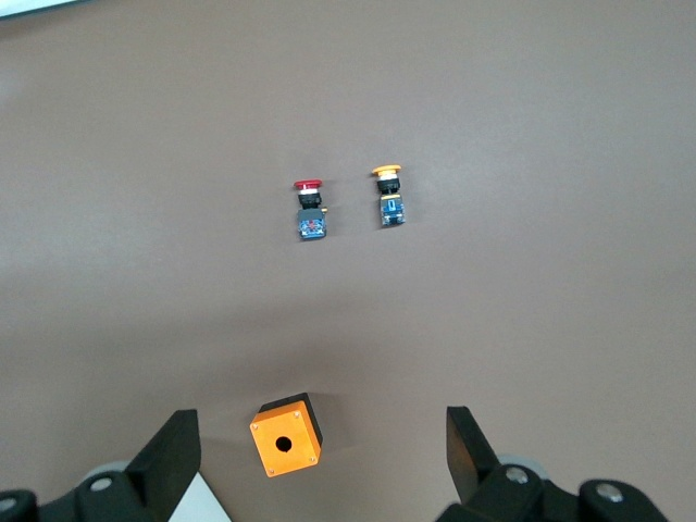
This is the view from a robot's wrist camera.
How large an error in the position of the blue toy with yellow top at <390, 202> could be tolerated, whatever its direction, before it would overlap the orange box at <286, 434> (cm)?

26.4

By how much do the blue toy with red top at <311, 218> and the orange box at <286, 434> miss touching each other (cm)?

22.0

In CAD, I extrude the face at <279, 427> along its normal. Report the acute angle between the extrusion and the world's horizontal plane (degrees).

89

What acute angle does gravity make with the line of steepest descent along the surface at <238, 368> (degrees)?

90

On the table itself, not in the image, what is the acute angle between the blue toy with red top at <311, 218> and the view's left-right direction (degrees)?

85

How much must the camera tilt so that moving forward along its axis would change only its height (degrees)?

6

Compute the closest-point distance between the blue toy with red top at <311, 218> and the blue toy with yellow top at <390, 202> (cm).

7.1

